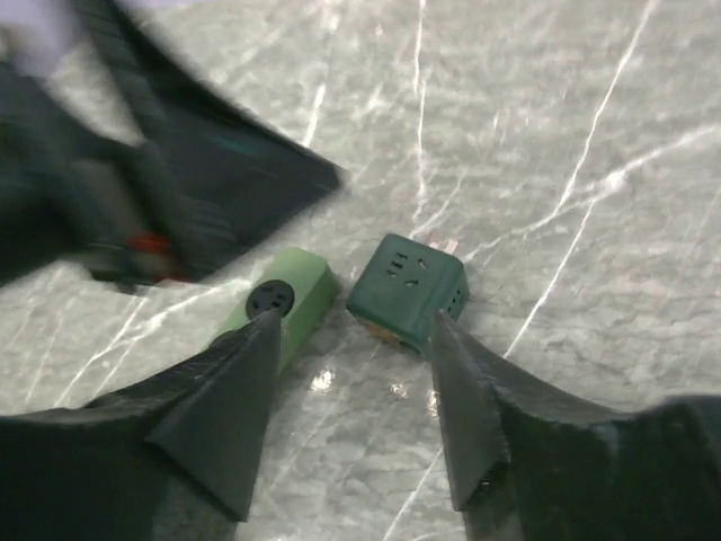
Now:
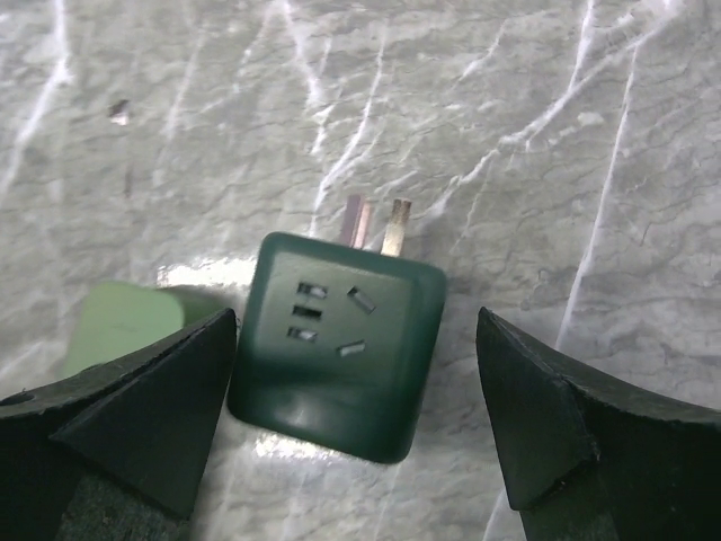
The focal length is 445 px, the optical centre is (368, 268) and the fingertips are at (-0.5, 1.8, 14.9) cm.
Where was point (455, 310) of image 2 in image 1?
[465, 309]
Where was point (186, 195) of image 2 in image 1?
[340, 224]
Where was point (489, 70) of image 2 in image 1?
[513, 197]
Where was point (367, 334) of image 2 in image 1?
[420, 278]
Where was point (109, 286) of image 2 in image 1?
[291, 252]
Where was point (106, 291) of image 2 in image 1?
[289, 254]
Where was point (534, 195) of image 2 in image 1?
[522, 260]
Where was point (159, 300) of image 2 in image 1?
[315, 260]
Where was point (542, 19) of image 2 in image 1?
[547, 180]
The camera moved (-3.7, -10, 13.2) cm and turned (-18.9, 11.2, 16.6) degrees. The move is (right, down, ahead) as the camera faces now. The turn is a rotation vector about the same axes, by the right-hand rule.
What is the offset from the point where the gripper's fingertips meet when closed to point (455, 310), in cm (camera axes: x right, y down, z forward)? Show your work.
Match in image 1: (465, 309)
Lens distortion: small
Without the rotation = (465, 309) rotated by (18.9, -11.2, -16.6) degrees = (365, 145)
Shift in y = 145 - 310 = -165 px
Pixels from centre = 145 - 268 = -123 px
Depth = (focal length · move down - pixels from centre · move ahead) / shift = (445 · (-10) - (-123) · 13.2) / (-165) = (-4450 - (-1623.6)) / (-165) = -2826.4 / (-165) = 17.1 cm
Right of the camera = (x - centre x) · depth / focal length = (455 - 368) · 17.1 / 445 = 3.3 cm
Down from the camera = (y - centre y) · depth / focal length = (310 - 268) · 17.1 / 445 = 1.6 cm
Offset = (right, down, depth) - fingertips = (3.3, 1.6, 17.1) - (-0.5, 1.8, 14.9) = (3.8, -0.2, 2.2) cm
Between the fingers? no
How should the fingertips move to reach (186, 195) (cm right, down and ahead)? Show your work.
Match in image 1: (340, 224)
Lens distortion: small
Without the rotation = (340, 224) rotated by (18.9, -11.2, -16.6) degrees = (208, 87)
Shift in y = 87 - 195 = -108 px
Pixels from centre = 87 - 268 = -181 px
Depth = (focal length · move down - pixels from centre · move ahead) / shift = (445 · (-10) - (-181) · 13.2) / (-108) = (-4450 - (-2389.2)) / (-108) = -2060.8 / (-108) = 19.1 cm
Right of the camera = (x - centre x) · depth / focal length = (186 - 368) · 19.1 / 445 = -7.8 cm
Down from the camera = (y - centre y) · depth / focal length = (195 - 268) · 19.1 / 445 = -3.1 cm
Offset = (right, down, depth) - fingertips = (-7.8, -3.1, 19.1) - (-0.5, 1.8, 14.9) = (-7.3, -4.9, 4.2) cm
Between the fingers? no
